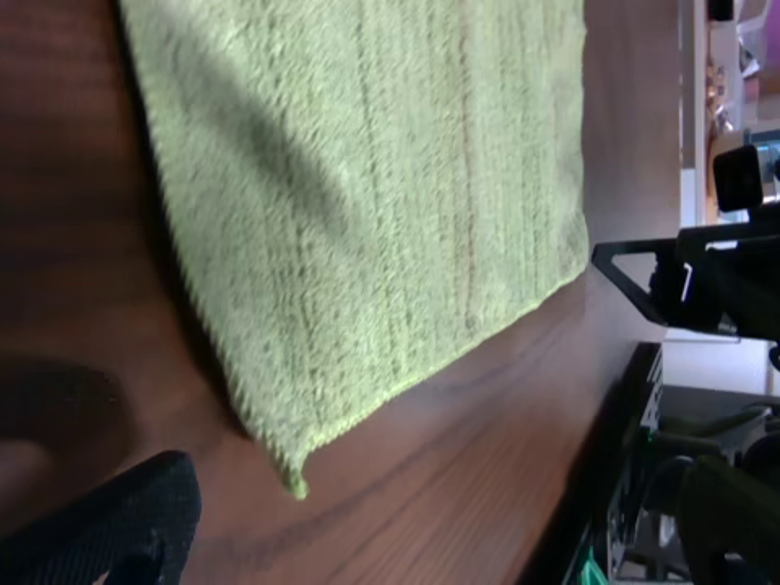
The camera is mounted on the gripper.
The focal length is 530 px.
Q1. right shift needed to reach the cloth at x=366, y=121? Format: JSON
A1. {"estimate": false}

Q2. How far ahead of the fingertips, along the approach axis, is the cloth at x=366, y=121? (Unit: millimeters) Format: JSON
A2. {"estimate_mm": 91}

